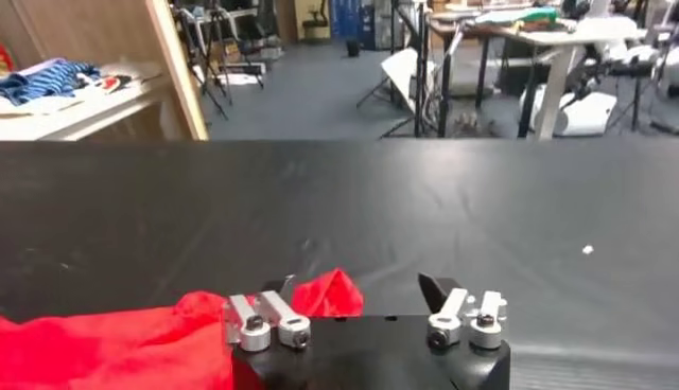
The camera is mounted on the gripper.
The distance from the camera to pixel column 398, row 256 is 0.303 m.
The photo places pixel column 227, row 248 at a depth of 0.330 m.
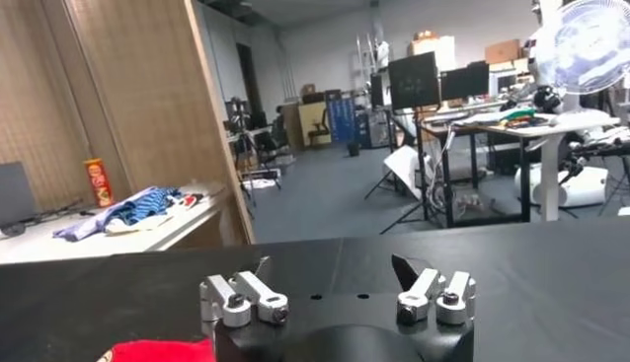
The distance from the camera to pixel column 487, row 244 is 0.519 m.
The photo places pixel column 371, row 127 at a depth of 6.172 m.
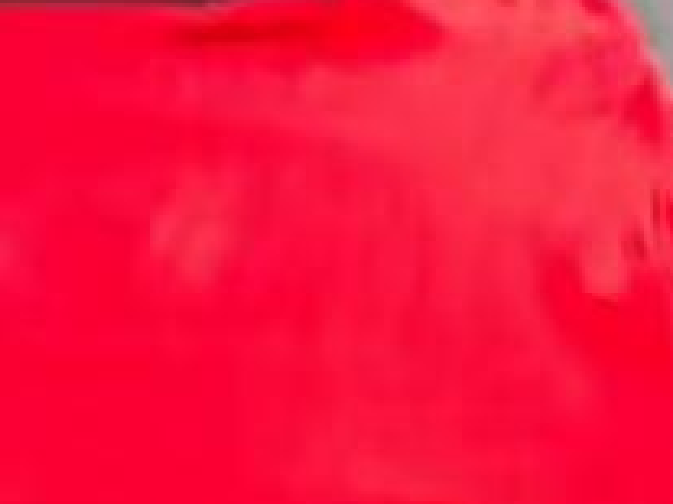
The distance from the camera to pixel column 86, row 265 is 0.428 m.
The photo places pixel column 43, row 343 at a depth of 0.389 m.
